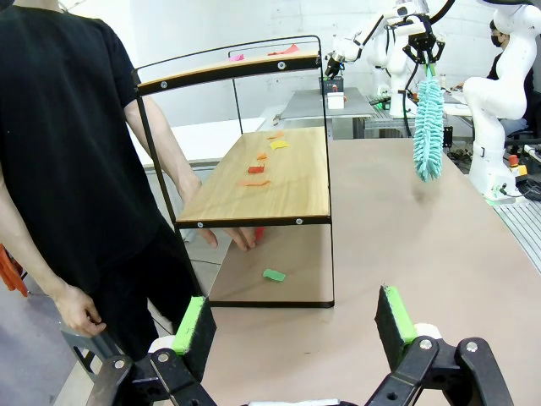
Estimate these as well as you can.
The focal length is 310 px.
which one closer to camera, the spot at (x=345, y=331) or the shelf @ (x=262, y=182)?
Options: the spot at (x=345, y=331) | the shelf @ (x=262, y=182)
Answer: the spot at (x=345, y=331)
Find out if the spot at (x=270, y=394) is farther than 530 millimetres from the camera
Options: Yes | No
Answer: No
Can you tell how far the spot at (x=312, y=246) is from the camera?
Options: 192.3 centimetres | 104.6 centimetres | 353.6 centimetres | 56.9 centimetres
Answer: 56.9 centimetres
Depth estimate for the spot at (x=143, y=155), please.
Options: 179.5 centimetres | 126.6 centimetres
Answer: 126.6 centimetres
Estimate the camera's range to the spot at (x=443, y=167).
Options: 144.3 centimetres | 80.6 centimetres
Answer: 80.6 centimetres
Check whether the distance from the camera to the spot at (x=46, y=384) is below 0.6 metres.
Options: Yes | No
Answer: No
